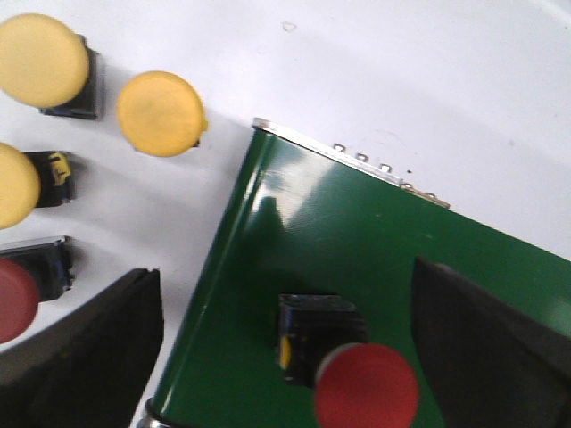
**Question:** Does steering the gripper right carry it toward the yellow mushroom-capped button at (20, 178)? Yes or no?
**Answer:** no

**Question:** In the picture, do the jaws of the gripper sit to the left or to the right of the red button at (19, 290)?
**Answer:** right

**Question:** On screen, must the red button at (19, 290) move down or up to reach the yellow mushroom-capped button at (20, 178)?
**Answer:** up

